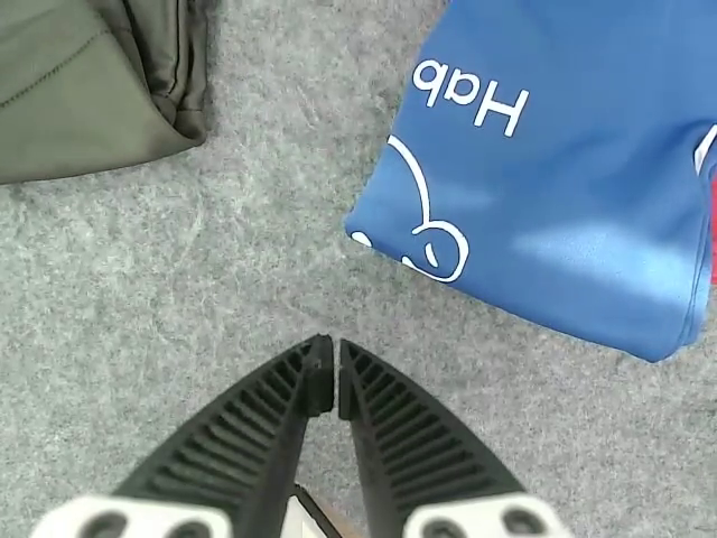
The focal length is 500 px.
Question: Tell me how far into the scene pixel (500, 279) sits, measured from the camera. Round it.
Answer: 22 cm.

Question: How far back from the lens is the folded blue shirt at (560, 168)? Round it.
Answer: 21 cm.

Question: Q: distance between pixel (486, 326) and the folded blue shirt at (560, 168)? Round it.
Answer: 10 cm.

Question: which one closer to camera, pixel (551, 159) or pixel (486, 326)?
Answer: Pixel (551, 159).

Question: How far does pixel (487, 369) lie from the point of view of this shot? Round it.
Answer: 28 cm.

